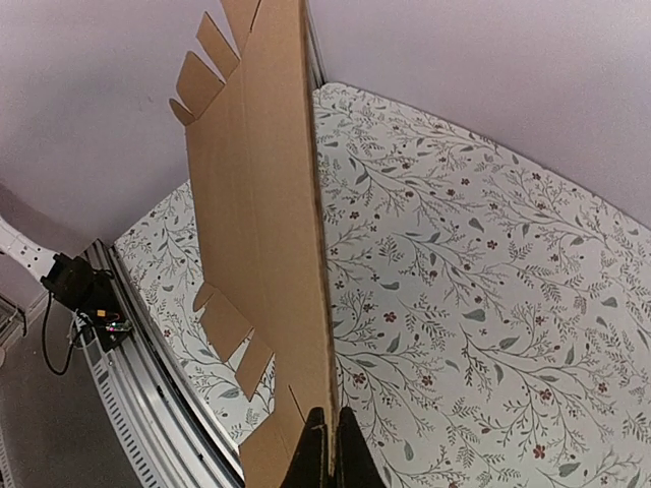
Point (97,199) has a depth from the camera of 668mm.
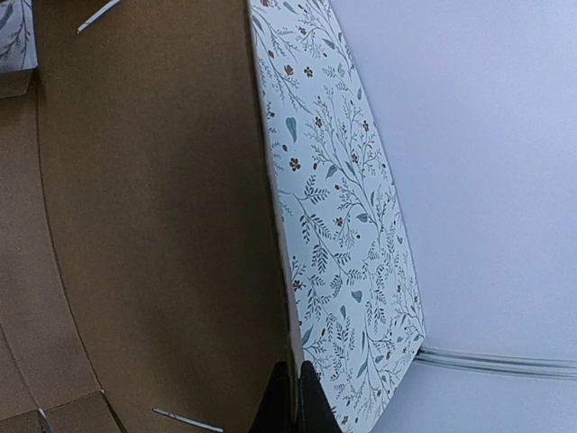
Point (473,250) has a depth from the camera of 491mm.
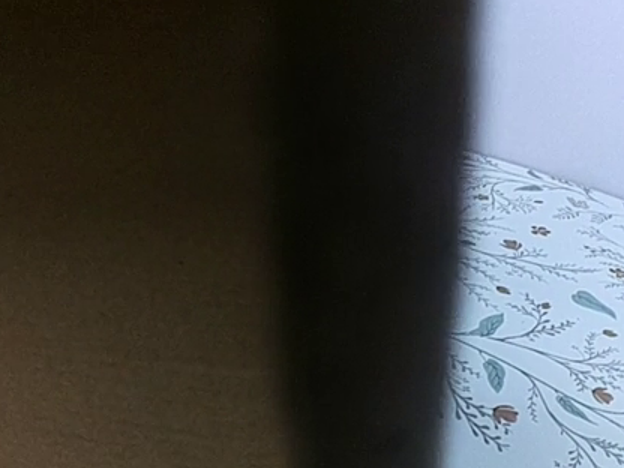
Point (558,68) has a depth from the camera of 446mm.
